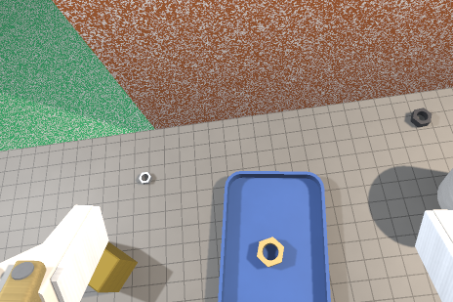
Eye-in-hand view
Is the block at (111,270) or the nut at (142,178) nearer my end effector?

The block

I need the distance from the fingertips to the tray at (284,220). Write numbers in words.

Three hundred one millimetres

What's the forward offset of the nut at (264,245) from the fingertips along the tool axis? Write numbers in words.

One hundred eighty-eight millimetres

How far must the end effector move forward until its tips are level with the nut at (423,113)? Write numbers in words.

Three hundred eight millimetres

